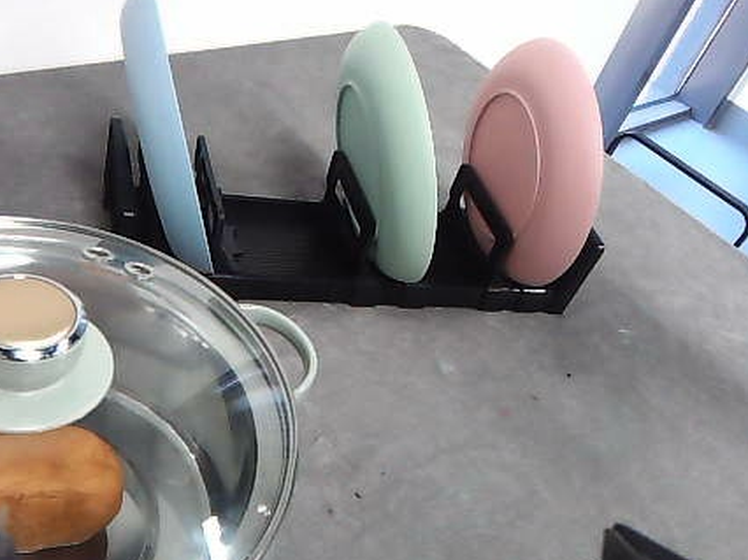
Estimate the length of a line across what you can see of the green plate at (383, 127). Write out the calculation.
Real size: about 19.0 cm
Edges: (363, 33), (413, 281)
Size in the image = sqrt((413 - 363)^2 + (281 - 33)^2) = 253 px
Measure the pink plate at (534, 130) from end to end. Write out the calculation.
Real size: about 16.4 cm
Edges: (504, 58), (577, 254)
Size in the image = sqrt((577 - 504)^2 + (254 - 58)^2) = 209 px
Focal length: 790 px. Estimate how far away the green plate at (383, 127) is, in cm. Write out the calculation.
Distance = focal length * real size / size in the image = 790 * 19.0 / 253 = 59.3 cm
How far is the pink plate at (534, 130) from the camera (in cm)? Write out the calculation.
Distance = focal length * real size / size in the image = 790 * 16.4 / 209 = 62.0 cm
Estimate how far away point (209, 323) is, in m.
0.418
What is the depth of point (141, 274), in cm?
41.4
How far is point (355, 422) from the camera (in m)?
0.574
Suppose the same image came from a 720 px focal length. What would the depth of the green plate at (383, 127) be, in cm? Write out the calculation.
Distance = focal length * real size / size in the image = 720 * 19.0 / 253 = 54.1 cm
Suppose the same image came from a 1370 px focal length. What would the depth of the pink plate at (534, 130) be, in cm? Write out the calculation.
Distance = focal length * real size / size in the image = 1370 * 16.4 / 209 = 107.5 cm
